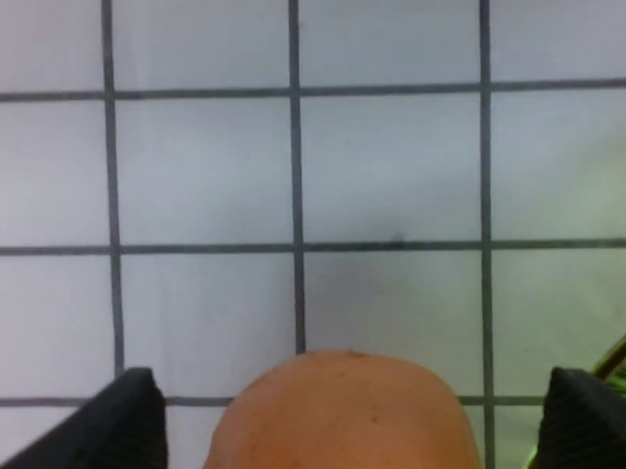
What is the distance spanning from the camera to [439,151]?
0.601 ft

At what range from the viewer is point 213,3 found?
188 mm

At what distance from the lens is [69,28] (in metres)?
0.191

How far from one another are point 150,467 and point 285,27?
0.119m

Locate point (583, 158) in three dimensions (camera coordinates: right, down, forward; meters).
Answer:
(0.069, -0.019, 0.180)

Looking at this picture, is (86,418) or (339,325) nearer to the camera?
(86,418)

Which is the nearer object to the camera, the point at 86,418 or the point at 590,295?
the point at 86,418

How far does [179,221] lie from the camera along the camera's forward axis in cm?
18.9

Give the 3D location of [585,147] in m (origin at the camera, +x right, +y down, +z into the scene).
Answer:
(0.070, -0.022, 0.180)

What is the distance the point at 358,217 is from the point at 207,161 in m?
0.042

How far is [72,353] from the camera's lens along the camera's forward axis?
0.192 metres

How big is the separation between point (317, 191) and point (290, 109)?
0.074 feet

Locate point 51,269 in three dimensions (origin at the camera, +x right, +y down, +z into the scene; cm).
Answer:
(-6.9, 0.9, 19.2)

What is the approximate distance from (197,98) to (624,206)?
114 mm

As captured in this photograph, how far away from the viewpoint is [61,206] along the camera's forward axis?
0.192 m

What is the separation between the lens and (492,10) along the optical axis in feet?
0.597

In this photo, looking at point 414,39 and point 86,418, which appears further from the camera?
point 414,39

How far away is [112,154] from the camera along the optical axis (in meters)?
0.190

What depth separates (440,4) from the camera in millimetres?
183

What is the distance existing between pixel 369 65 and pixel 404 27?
0.042 ft

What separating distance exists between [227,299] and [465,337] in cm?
6.3
